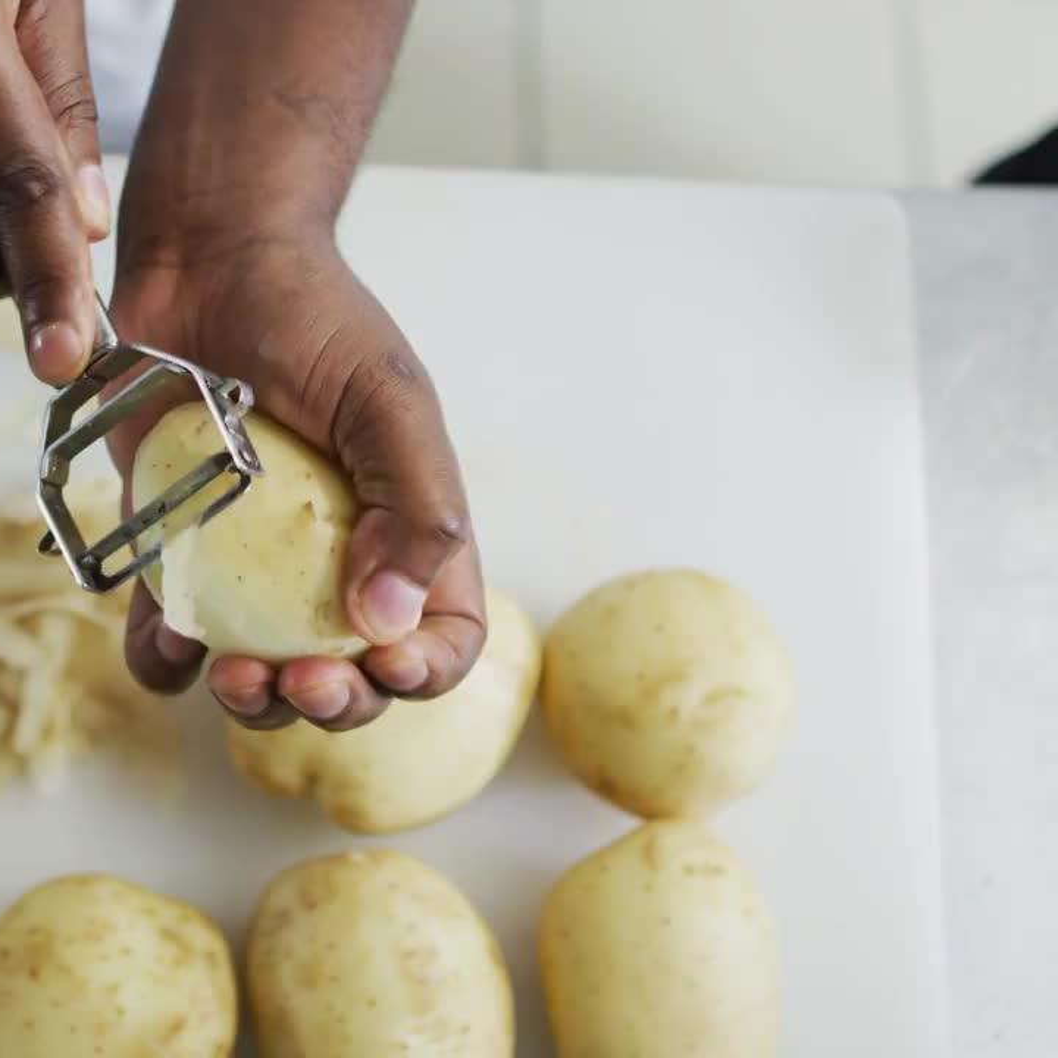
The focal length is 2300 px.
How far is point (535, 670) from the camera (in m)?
0.761
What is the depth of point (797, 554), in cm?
81.7
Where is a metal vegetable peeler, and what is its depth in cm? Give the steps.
Location: (103, 422)
Endpoints: (71, 578), (184, 359)
Apparent size = √((184 − 71)² + (578 − 359)²) = 246 px
Actual size ≈ 6.5 cm
Depth = focal length × actual size ÷ apparent size = 2300 × 6.5 ÷ 246 = 60.8 cm
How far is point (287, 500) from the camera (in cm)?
64.0
